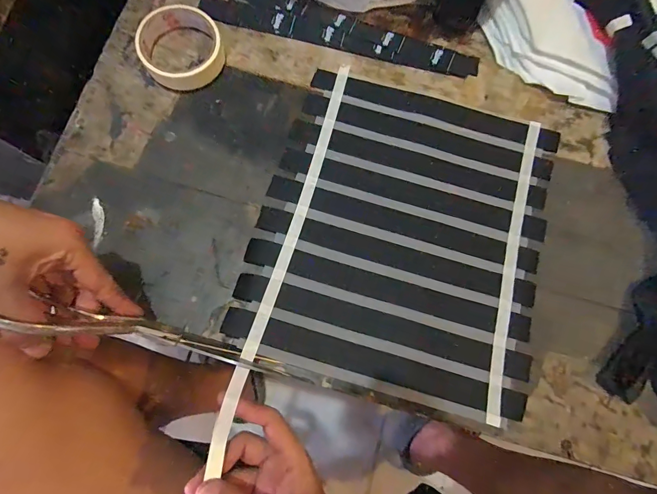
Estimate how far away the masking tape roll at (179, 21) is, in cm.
39.6
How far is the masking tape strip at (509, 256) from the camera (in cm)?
36.8
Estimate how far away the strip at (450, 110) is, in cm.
41.5
